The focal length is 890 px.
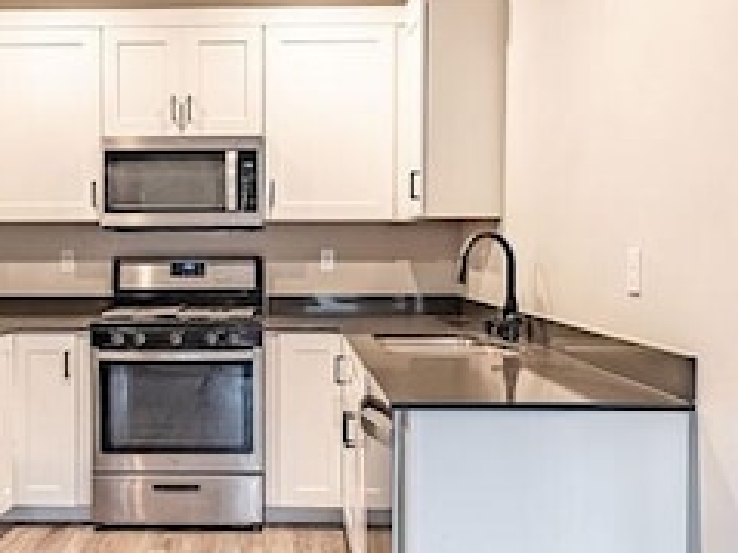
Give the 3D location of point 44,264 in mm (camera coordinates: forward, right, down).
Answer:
(4248, -1622, -61)

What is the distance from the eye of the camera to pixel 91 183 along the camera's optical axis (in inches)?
156

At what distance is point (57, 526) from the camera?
3.74m

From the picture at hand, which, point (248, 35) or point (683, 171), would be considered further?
point (248, 35)

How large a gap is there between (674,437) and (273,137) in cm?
251

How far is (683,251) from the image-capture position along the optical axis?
2.03 metres

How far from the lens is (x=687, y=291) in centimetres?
201

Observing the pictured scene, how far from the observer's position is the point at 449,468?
1.97m

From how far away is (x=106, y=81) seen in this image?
3.93 meters

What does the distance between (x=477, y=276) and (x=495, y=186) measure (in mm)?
539

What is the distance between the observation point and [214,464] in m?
3.77

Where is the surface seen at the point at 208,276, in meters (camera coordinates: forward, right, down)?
(4.26, -0.80, 0.00)

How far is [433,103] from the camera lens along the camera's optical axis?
12.1 feet

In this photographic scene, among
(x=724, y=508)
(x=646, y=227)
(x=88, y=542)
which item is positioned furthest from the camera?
(x=88, y=542)

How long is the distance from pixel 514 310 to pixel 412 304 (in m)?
1.25

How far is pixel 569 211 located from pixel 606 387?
0.78m

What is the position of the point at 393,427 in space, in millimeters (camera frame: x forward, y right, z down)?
(2001, 43, 336)

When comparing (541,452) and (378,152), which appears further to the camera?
(378,152)

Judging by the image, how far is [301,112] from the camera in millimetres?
4056

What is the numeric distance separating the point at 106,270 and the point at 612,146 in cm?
267

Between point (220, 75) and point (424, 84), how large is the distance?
3.13 ft

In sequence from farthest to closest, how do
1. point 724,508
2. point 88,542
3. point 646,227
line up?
point 88,542 → point 646,227 → point 724,508
